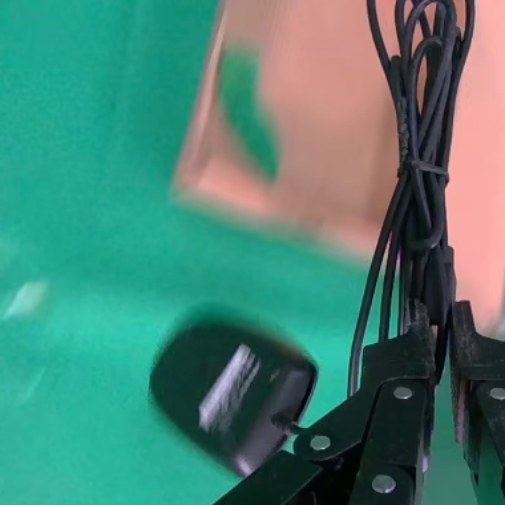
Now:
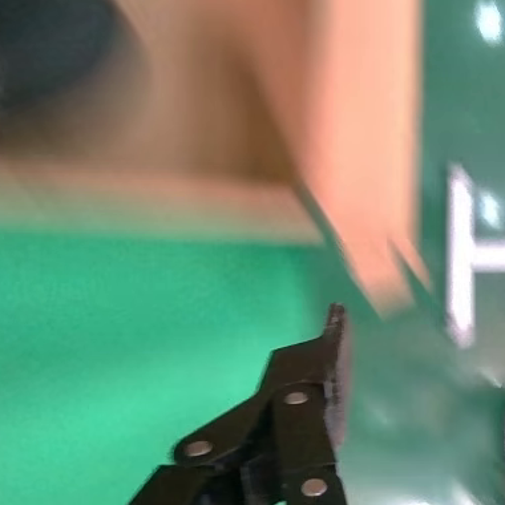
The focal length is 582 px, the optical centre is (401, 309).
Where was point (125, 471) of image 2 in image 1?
[319, 404]
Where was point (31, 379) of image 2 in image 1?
[290, 336]
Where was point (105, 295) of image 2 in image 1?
[330, 306]
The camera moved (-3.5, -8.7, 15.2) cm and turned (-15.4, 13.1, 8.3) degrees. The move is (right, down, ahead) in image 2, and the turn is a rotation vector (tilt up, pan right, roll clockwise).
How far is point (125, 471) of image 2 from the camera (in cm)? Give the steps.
Same point in image 1: (319, 404)
Lens distortion: small
With the camera's turn undone = (319, 404) rotated by (15.4, -13.1, -8.3) degrees = (182, 269)
Disparity in y = 269 - 471 = -202 px
Pixels from centre = 269 - 309 = -40 px
Depth = (focal length · move down - pixels from centre · move ahead) / disparity = (582 · (-8.7) - (-40) · 15.2) / (-202) = (-5063.4 - (-608)) / (-202) = -4455.4 / (-202) = 22.1 cm
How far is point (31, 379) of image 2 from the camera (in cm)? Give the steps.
Same point in image 1: (290, 336)
Lens distortion: small
With the camera's turn undone = (290, 336) rotated by (15.4, -13.1, -8.3) degrees = (132, 201)
Disparity in y = 201 - 379 = -178 px
Pixels from centre = 201 - 309 = -108 px
Depth = (focal length · move down - pixels from centre · move ahead) / disparity = (582 · (-8.7) - (-108) · 15.2) / (-178) = (-5063.4 - (-1641.6)) / (-178) = -3421.8 / (-178) = 19.2 cm
